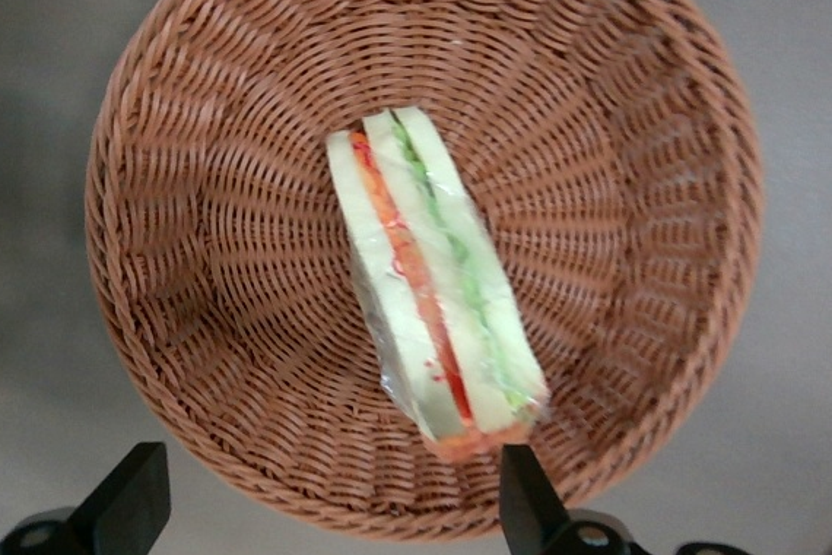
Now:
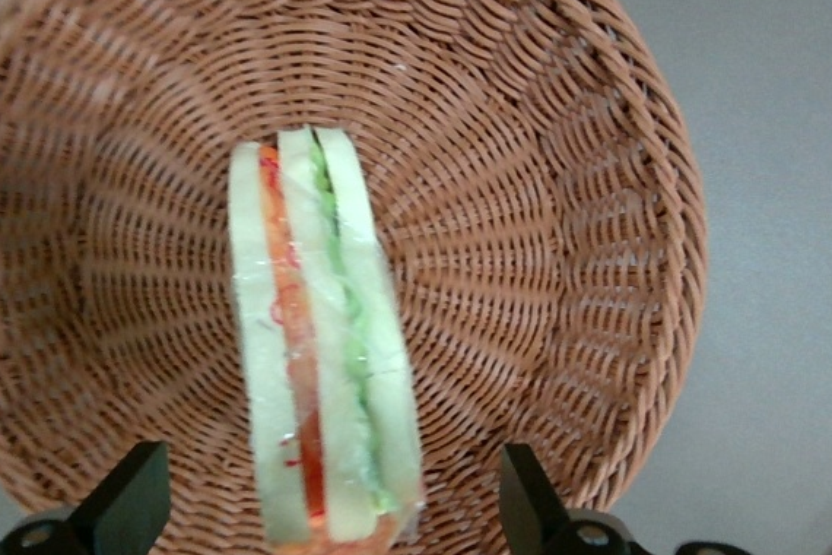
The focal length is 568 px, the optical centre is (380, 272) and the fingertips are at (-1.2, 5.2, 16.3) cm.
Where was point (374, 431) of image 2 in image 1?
[498, 345]
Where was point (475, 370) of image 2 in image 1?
[561, 298]
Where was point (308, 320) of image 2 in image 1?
[425, 268]
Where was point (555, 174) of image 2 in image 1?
[608, 112]
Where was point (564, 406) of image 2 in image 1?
[646, 317]
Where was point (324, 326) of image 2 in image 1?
[439, 270]
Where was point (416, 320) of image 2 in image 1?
[503, 262]
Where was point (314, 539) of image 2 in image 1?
[468, 433]
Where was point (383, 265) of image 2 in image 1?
[476, 214]
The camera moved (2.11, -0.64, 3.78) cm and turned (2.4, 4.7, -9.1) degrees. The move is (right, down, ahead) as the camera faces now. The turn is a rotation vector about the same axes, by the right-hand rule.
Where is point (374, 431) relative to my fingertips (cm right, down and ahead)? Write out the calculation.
In image 1: (498, 345)
Lens distortion: small
Without the rotation = (498, 345) rotated by (-2.4, -4.7, 9.1) degrees = (436, 382)
Parallax in x = 436 - 374 = 62 px
Pixels from centre = 436 - 380 = 56 px
Depth = (focal length × move right - pixels from centre × move ahead) / parallax = (568 × 2.11 - 56 × 3.78) / 62 = (1198.48 - 211.68) / 62 = 986.8 / 62 = 15.9 cm
Right of the camera = (x - centre x) × depth / focal length = (374 - 380) × 15.9 / 568 = -0.2 cm
Down from the camera = (y - centre y) × depth / focal length = (431 - 272) × 15.9 / 568 = 4.5 cm
Offset = (right, down, depth) - fingertips = (-0.2, 4.5, 15.9) - (-1.2, 5.2, 16.3) = (1.0, -0.7, -0.4) cm
Would closing now pinch that exact spot? yes
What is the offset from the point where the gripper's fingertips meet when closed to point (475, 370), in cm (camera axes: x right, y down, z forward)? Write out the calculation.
In image 1: (561, 298)
Lens distortion: small
Without the rotation = (561, 298) rotated by (-2.4, -4.7, 9.1) degrees = (504, 345)
Parallax in x = 504 - 475 = 29 px
Pixels from centre = 504 - 380 = 124 px
Depth = (focal length × move right - pixels from centre × move ahead) / parallax = (568 × 2.11 - 124 × 3.78) / 29 = (1198.48 - 468.72) / 29 = 729.76 / 29 = 25.2 cm
Right of the camera = (x - centre x) × depth / focal length = (475 - 380) × 25.2 / 568 = 4.2 cm
Down from the camera = (y - centre y) × depth / focal length = (370 - 272) × 25.2 / 568 = 4.3 cm
Offset = (right, down, depth) - fingertips = (4.2, 4.3, 25.2) - (-1.2, 5.2, 16.3) = (5.4, -0.9, 8.9) cm
Would closing now pinch that exact spot? no
